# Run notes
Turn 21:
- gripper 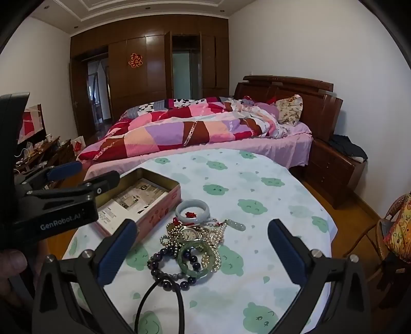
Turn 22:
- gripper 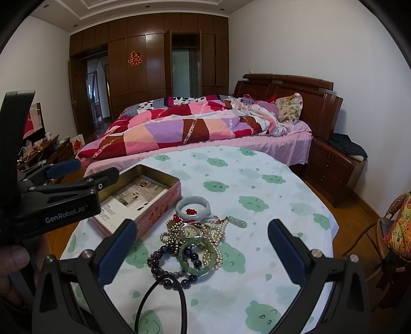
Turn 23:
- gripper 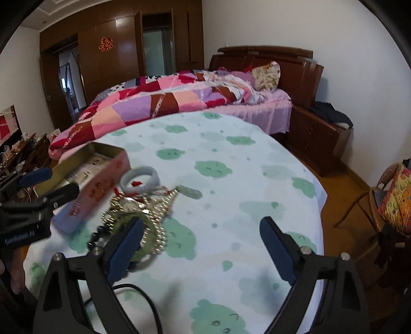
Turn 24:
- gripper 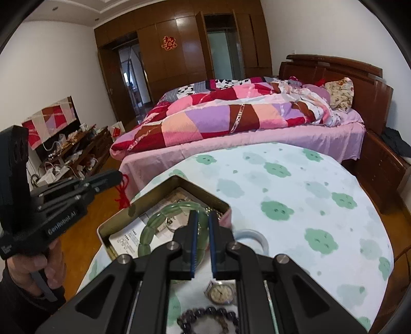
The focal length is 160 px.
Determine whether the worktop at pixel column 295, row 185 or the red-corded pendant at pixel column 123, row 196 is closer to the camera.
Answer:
The nearer one is the red-corded pendant.
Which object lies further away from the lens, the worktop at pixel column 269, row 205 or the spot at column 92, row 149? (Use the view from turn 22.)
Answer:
The spot at column 92, row 149 is farther.
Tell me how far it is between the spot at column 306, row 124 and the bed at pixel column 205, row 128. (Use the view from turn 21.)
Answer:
Estimated: 114.2 cm.
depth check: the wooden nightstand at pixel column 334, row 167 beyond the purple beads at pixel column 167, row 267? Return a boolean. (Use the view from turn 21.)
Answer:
true
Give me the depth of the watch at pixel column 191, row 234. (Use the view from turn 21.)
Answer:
The watch at pixel column 191, row 234 sits about 27.8 cm away.
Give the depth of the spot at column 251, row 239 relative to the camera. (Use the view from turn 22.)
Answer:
Approximately 26.5 cm.
